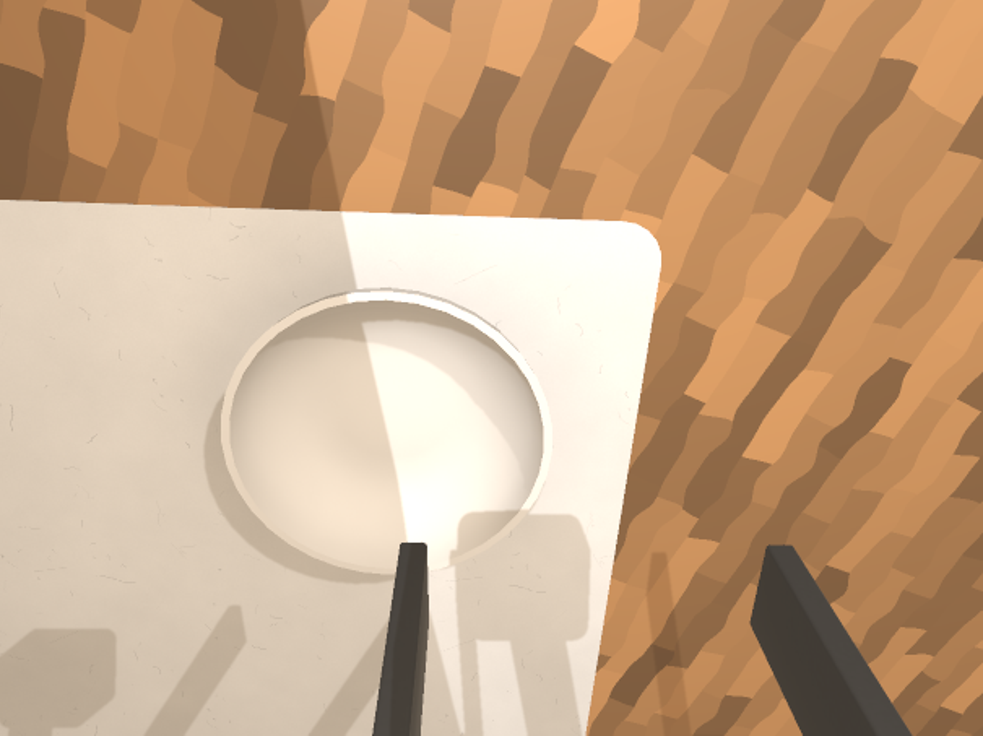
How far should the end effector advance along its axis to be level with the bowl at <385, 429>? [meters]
0.136 m
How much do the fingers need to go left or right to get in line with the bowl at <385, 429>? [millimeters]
Left: 56 mm
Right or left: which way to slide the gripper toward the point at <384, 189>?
Left
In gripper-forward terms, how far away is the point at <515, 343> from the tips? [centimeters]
14.0 cm
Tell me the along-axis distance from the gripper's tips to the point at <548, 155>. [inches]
5.5 in
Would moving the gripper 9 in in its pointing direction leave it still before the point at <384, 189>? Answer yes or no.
No
